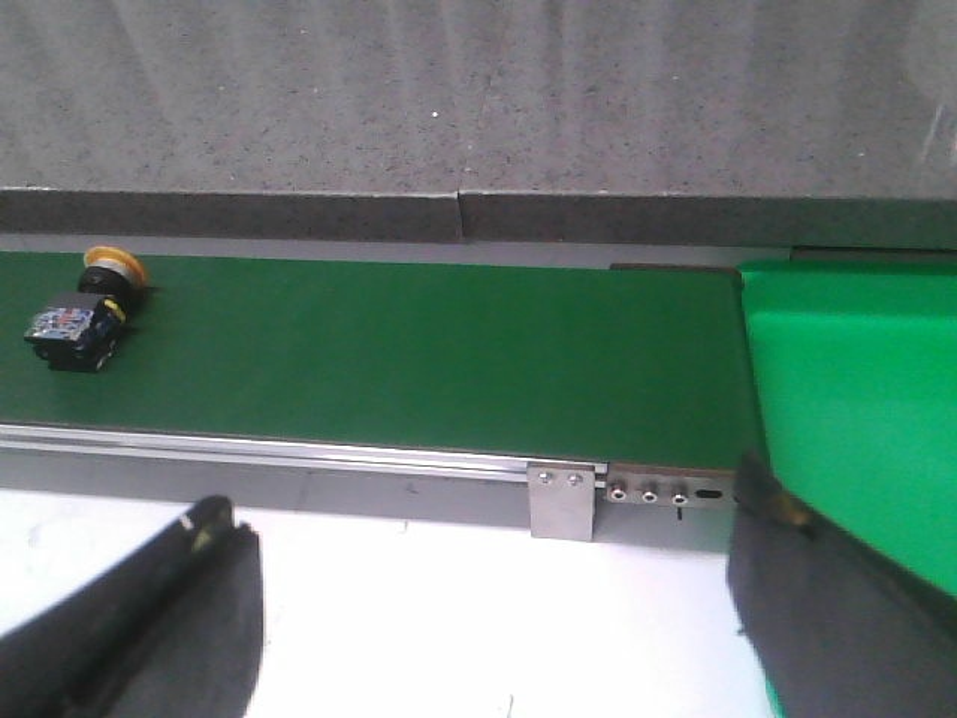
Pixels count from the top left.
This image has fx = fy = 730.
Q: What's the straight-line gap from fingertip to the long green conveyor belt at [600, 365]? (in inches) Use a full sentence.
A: From the fingertips, the distance to the long green conveyor belt at [600, 365] comes to 11.7 inches.
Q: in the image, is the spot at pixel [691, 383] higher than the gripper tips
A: Yes.
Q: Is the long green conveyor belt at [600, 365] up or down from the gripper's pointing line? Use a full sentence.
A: In the gripper frame, pointing straight at the long green conveyor belt at [600, 365] requires the gripper to move down.
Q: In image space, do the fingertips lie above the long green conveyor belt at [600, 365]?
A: No.
